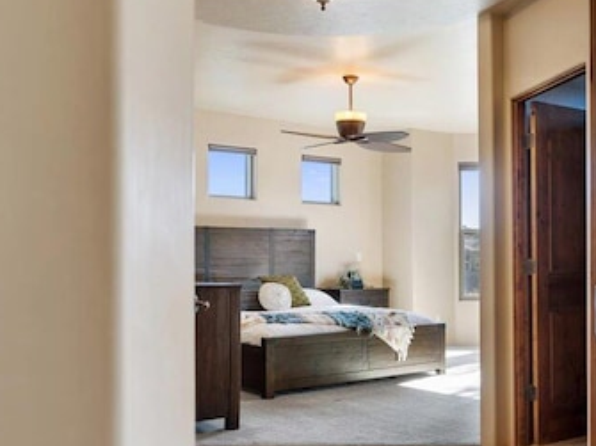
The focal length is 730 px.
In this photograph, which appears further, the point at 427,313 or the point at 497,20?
the point at 427,313

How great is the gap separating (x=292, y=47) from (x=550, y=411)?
3.24 metres

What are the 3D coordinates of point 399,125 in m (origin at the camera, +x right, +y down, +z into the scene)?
(1.28, -1.22, 9.12)

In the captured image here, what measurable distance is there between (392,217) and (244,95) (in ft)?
9.80

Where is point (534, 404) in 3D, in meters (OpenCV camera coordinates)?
(1.40, 1.07, 4.12)

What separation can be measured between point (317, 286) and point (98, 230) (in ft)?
27.2

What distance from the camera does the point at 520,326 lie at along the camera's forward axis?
409 cm

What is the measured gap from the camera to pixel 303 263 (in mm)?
8604

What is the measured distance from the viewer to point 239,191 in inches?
340

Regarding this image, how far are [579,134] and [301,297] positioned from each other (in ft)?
13.4

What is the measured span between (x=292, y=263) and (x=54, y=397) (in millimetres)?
7870

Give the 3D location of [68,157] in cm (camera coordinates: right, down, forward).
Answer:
(-20, -6, 67)

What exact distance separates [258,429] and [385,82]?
355cm

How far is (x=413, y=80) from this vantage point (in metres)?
6.76

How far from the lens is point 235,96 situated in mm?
7522

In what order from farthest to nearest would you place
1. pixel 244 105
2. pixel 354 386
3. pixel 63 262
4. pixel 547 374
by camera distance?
pixel 244 105 → pixel 354 386 → pixel 547 374 → pixel 63 262

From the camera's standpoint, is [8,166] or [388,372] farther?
[388,372]

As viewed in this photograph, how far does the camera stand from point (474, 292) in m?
9.40

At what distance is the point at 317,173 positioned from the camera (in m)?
9.30

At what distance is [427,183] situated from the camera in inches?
368

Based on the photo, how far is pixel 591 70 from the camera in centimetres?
300

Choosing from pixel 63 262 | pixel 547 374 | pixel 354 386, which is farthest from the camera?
pixel 354 386

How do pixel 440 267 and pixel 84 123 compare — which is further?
pixel 440 267
